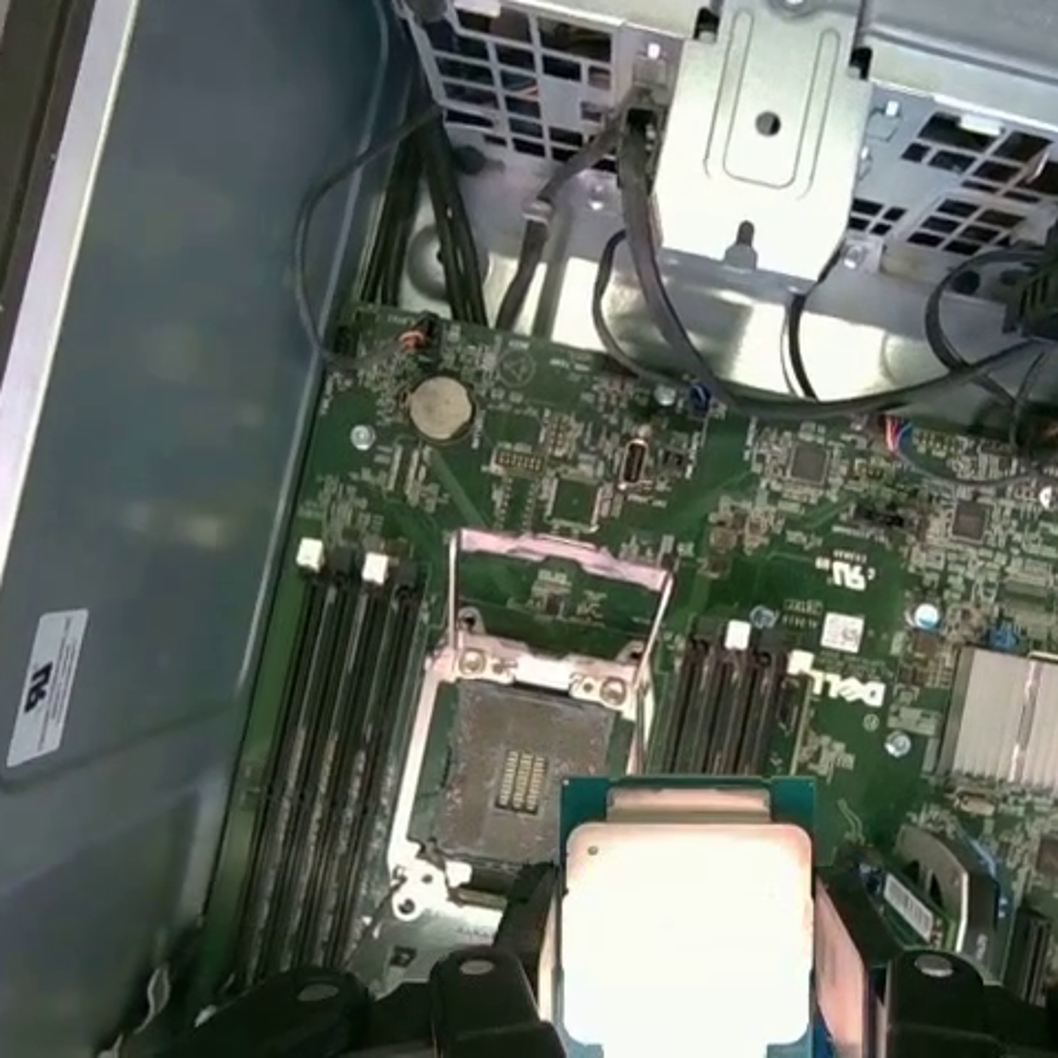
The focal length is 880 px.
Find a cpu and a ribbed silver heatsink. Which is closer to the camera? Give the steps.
Cpu: at (684, 929), depth ~ 15.0 cm
Ribbed silver heatsink: at (1019, 715), depth ~ 28.4 cm
Compare the depths: 15.0 < 28.4
Closer to the camera: cpu
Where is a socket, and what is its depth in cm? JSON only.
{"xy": [525, 761], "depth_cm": 28.5}
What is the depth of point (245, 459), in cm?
24.4
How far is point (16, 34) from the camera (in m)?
0.14
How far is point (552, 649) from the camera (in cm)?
28.7
